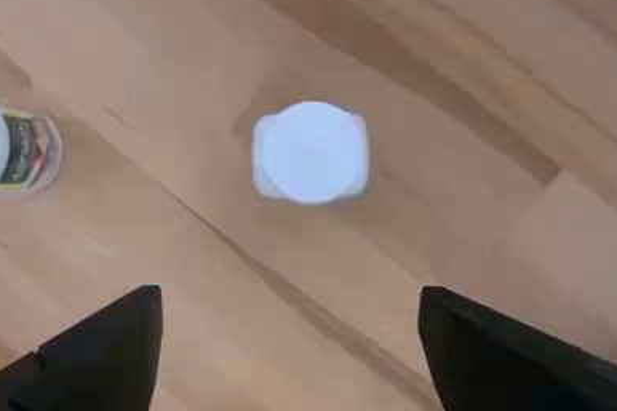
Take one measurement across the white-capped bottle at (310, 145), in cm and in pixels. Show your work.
Real size ≈ 4.0 cm
Endpoints: (310, 101), (310, 205)
Apparent size = 205 - 101 = 104 px
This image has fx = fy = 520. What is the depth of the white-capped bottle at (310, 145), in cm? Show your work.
Distance = focal length · real size / apparent size = 520 · 4.0 / 104 = 20.0 cm
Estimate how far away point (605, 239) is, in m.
0.27
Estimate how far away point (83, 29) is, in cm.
28.7
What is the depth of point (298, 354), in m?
0.29
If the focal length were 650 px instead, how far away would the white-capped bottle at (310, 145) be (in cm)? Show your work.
Distance = focal length · real size / apparent size = 650 · 4.0 / 104 = 25.0 cm
